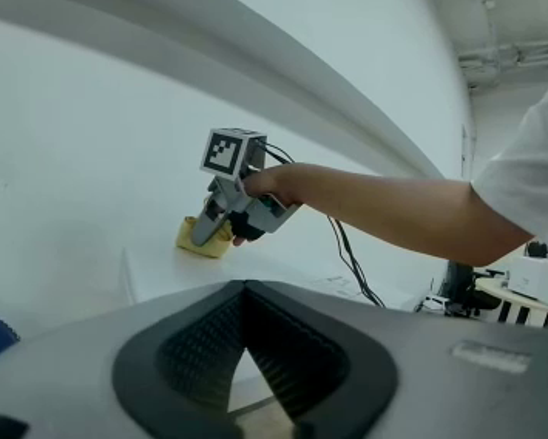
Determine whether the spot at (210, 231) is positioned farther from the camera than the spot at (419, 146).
No
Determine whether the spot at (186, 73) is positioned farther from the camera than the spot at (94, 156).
Yes
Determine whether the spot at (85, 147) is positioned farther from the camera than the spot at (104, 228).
No
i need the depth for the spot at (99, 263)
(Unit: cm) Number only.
43.0
